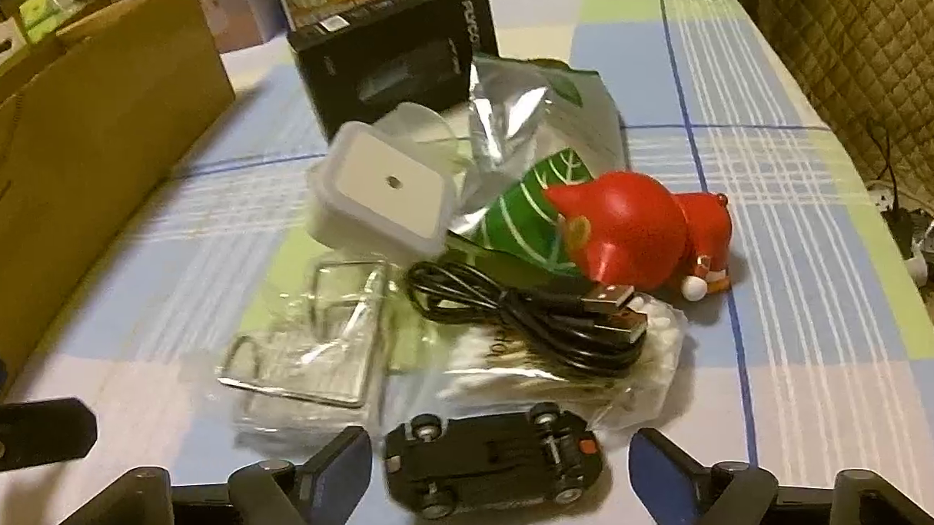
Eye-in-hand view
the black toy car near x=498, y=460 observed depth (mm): 166
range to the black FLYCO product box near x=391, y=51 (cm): 33
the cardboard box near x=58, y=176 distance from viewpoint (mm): 287
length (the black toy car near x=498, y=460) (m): 0.07
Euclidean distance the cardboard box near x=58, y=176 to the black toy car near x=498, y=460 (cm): 34
